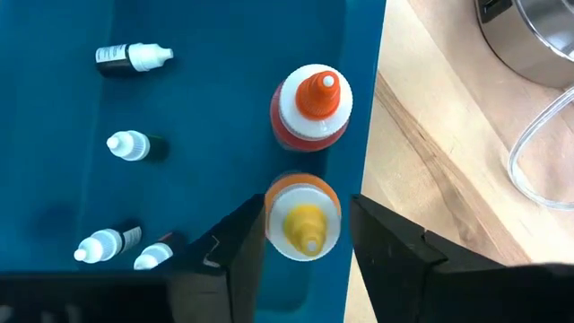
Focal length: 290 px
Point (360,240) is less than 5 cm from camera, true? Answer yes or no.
No
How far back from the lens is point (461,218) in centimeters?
20.1
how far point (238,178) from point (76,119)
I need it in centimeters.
11.1
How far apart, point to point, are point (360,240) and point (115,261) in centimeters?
18.6
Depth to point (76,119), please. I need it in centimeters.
18.8
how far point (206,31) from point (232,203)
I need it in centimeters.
12.1
